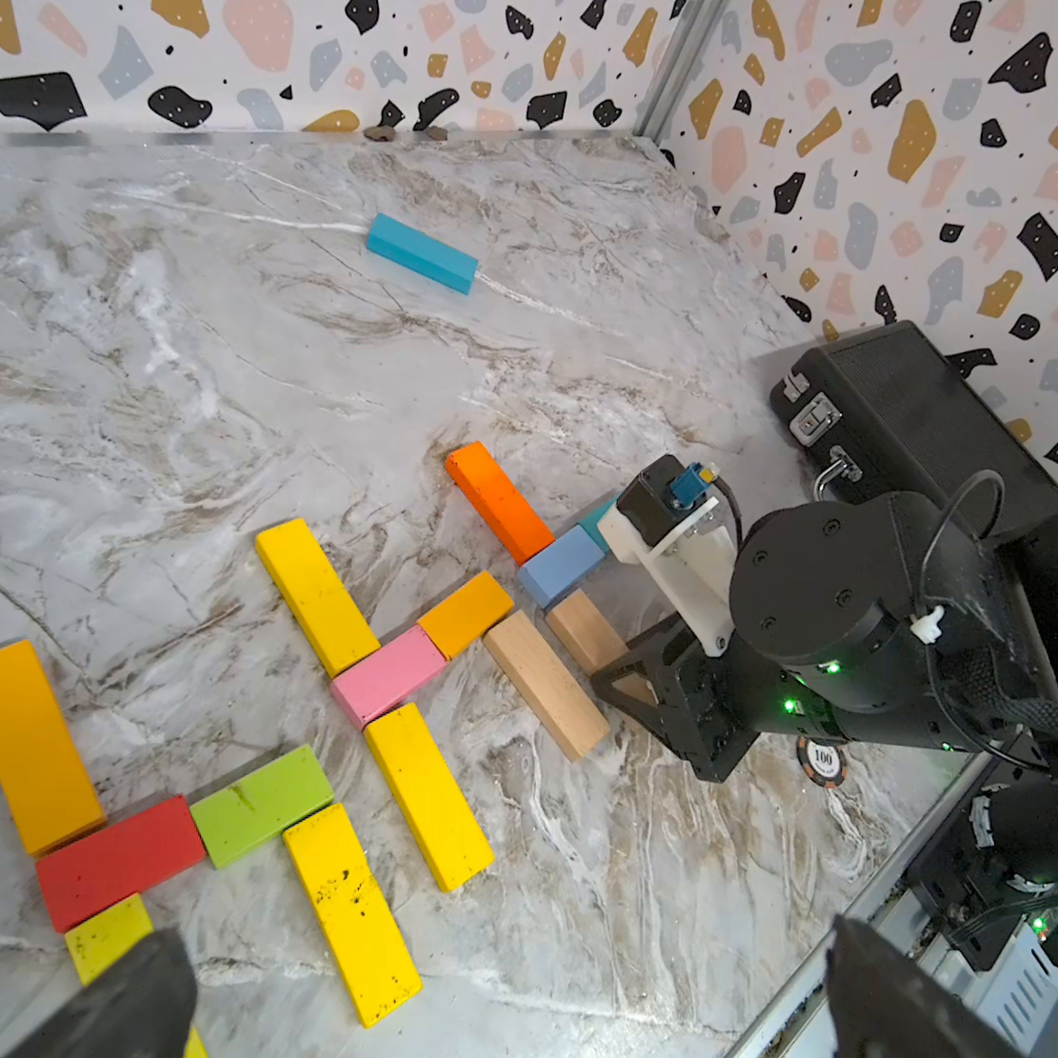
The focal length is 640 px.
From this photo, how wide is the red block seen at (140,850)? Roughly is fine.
0.03 meters
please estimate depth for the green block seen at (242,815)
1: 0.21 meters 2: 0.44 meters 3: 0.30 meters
3
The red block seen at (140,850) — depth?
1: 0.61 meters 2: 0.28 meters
2
